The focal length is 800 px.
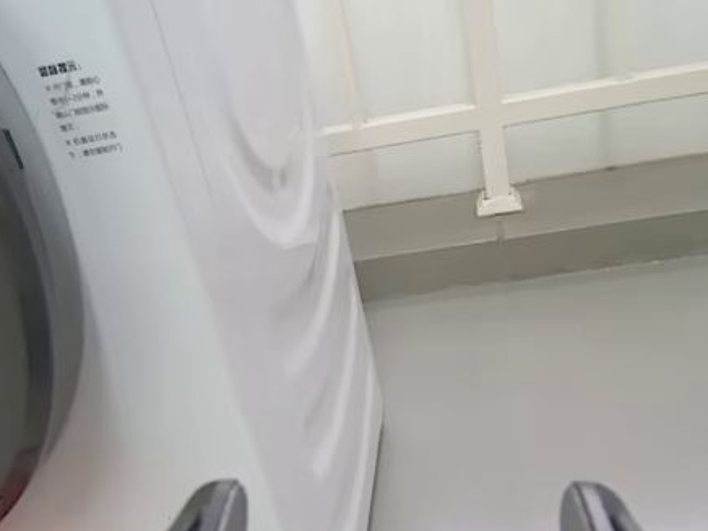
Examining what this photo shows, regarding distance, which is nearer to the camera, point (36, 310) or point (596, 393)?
point (36, 310)

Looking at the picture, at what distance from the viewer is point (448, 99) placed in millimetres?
1315

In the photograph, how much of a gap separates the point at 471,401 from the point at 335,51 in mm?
622

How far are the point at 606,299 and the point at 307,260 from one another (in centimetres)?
59.3

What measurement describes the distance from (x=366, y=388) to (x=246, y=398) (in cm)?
37.8

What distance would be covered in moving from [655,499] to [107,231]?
1.878ft

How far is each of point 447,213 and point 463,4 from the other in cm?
31.5

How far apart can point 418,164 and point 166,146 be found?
96.4 cm

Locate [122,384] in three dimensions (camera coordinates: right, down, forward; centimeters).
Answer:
(-14.3, 7.3, 48.9)

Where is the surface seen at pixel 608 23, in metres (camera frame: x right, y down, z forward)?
(0.385, -0.365, 1.267)

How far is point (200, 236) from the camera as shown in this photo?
462 millimetres

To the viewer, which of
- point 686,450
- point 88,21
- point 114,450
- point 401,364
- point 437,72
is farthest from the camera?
point 437,72

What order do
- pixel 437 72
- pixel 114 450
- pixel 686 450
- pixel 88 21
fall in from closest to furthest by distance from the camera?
pixel 88 21, pixel 114 450, pixel 686 450, pixel 437 72

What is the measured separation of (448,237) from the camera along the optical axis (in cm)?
126.4

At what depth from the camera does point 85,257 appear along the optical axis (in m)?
0.458

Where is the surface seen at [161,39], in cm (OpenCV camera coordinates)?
(-10.4, -12.0, 45.3)

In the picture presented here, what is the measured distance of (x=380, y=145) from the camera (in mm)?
1275

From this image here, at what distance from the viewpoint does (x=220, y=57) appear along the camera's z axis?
1.770 ft

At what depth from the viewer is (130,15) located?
1.368 ft

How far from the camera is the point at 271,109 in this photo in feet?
2.109

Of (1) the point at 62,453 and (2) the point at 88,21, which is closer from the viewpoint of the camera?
(2) the point at 88,21

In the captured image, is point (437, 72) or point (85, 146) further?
point (437, 72)

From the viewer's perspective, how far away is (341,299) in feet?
2.594
